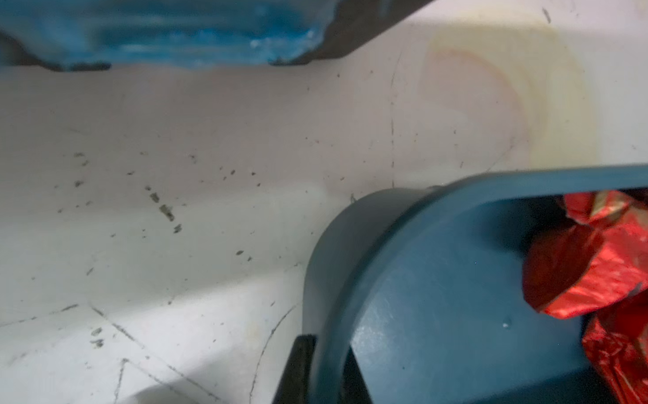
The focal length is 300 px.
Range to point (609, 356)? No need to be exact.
~7in

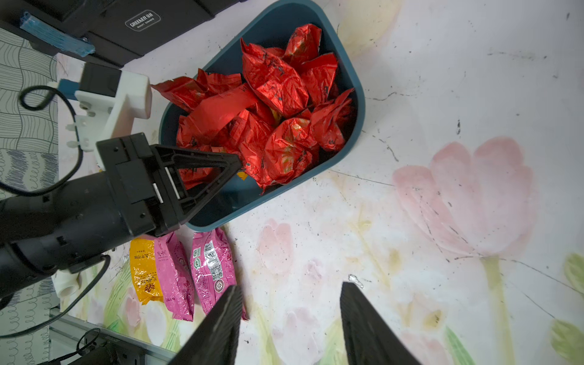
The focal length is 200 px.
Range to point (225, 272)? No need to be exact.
~11in

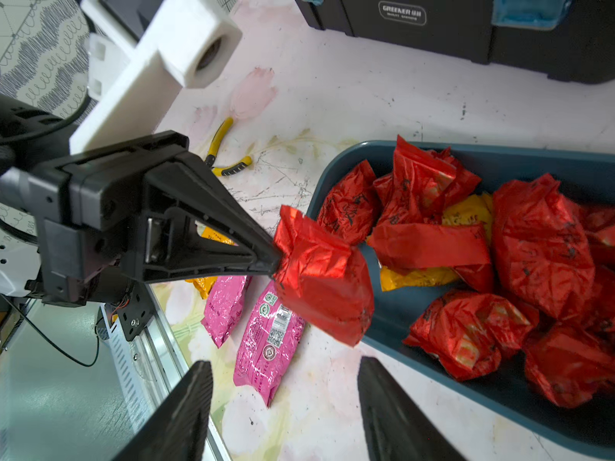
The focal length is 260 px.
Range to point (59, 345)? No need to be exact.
~20in

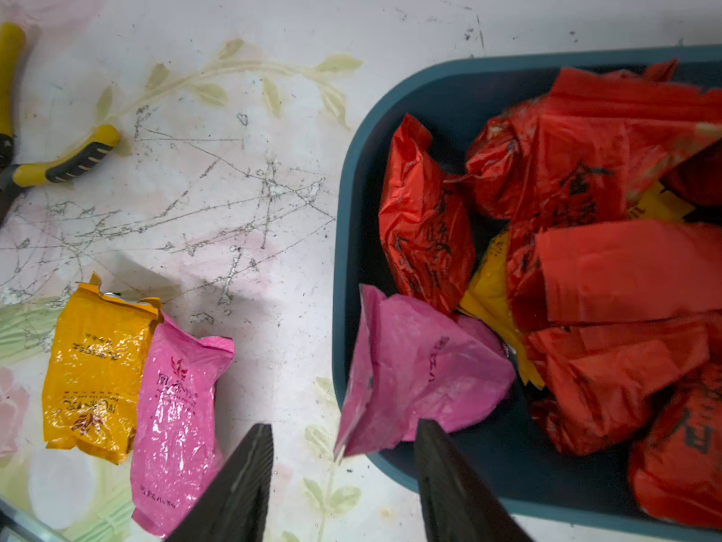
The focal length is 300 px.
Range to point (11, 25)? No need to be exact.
~8in

